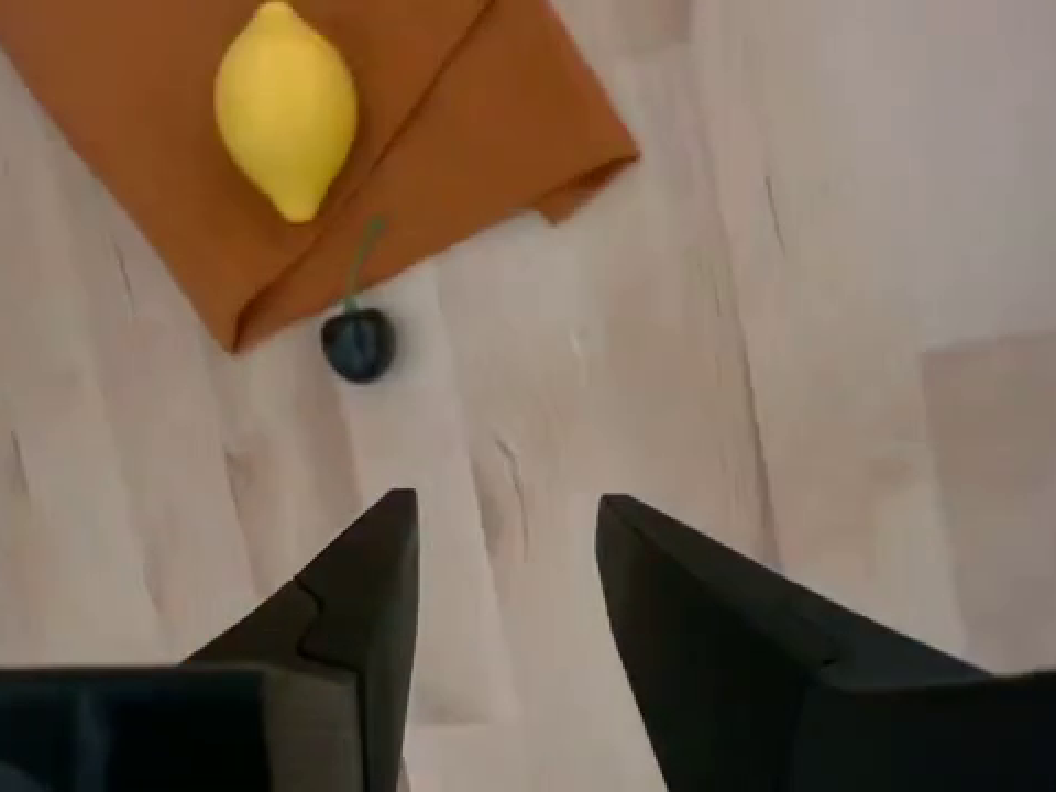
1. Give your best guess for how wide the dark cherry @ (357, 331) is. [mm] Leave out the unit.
24
